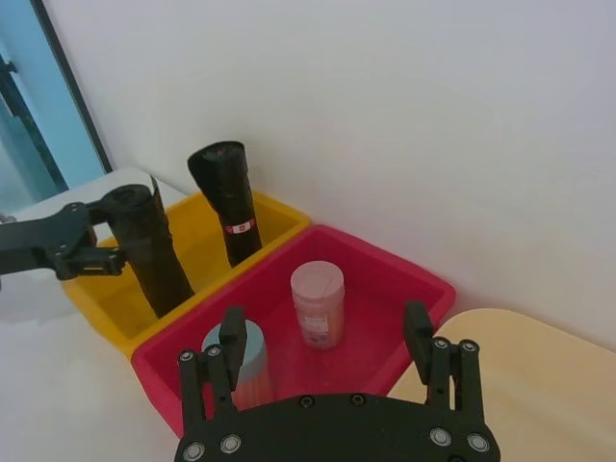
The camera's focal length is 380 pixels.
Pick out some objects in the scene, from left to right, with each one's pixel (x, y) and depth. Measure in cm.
1. yellow plastic bin: [117, 308]; 45.2 cm
2. pink lidded jar: [254, 387]; 30.1 cm
3. pink lidded jar: [318, 288]; 34.0 cm
4. red plastic bin: [372, 354]; 37.0 cm
5. beige plastic tray: [550, 393]; 31.2 cm

